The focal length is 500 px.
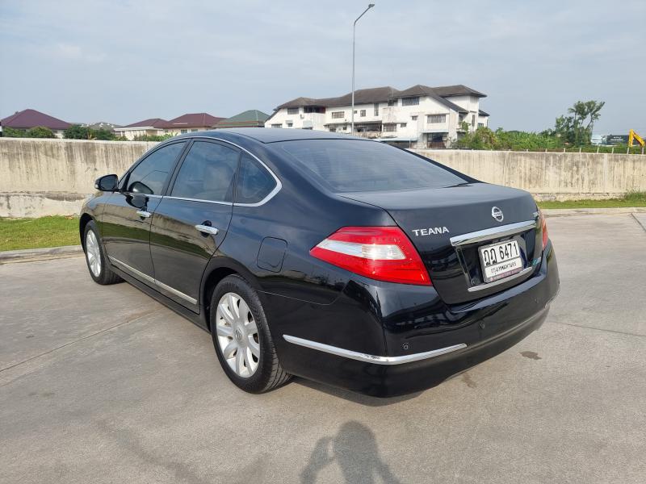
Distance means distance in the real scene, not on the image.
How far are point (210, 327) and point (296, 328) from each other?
96 centimetres

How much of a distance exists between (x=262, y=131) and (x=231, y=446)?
2.24 m

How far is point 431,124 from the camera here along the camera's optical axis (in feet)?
222

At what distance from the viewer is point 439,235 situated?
7.87 ft

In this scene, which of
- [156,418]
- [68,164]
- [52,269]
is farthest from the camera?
[68,164]

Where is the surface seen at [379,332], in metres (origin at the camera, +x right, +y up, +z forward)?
(0.25, -0.41, 2.25)

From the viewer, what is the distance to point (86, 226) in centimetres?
549

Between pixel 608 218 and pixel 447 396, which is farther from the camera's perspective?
pixel 608 218

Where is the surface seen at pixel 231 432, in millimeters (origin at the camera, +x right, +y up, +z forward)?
(-477, -993, 2621)

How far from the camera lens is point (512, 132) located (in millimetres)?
64250

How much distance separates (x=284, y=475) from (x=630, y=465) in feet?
5.15

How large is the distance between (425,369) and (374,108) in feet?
244

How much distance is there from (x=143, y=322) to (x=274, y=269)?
215 centimetres

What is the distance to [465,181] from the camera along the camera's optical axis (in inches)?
131

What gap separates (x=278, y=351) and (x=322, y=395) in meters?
0.50

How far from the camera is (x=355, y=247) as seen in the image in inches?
92.1

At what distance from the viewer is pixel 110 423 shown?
2.72m

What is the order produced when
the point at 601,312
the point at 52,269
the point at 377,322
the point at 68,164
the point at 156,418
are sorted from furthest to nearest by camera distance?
the point at 68,164, the point at 52,269, the point at 601,312, the point at 156,418, the point at 377,322

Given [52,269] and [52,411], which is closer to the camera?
[52,411]

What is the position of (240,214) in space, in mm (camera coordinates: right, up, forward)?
(-487, 159, 2969)

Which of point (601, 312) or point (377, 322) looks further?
point (601, 312)

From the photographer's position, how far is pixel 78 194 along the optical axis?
9.94 meters

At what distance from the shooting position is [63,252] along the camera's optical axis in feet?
22.6
